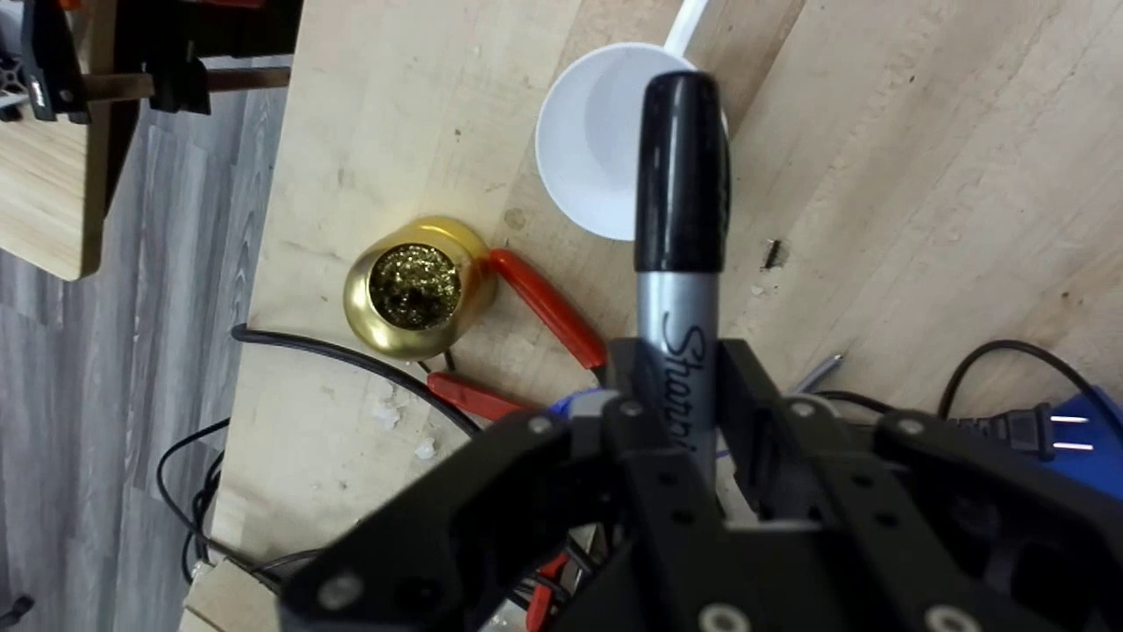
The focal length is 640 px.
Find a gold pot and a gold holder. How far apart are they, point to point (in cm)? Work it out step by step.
Gold pot: pixel (418, 288), depth ≈ 32.5 cm
Gold holder: pixel (407, 343), depth ≈ 32.5 cm
Difference across the image ≈ 2.9 cm
Depth difference = 32.5 − 32.5 = 0.0 cm
Distance = √(difference across the image² + depth difference²) = √(2.9² + 0.0²) = 2.9 cm
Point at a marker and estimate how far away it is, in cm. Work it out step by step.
Position in the image: (684, 147)
Edges: (638, 276), (718, 279)
Size in the image = √((718 − 638)² + (279 − 276)²) = 80 px
Real size ≈ 2.0 cm
Depth = focal length × real size ÷ size in the image = 640 × 2.0 ÷ 80 = 16.0 cm
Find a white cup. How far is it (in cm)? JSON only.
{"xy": [586, 132], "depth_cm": 29.5}
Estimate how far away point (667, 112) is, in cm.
15.7
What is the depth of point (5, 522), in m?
2.499
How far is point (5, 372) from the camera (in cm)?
210.8
